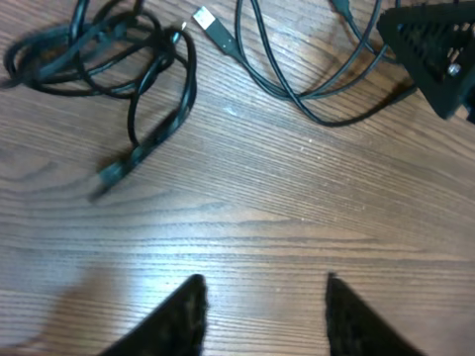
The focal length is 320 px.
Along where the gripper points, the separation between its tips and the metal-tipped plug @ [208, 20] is 20.5 cm.
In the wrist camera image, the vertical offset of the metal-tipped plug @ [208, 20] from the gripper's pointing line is 7.3 cm up.
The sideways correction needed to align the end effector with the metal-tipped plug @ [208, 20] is 4.8 cm to the left.
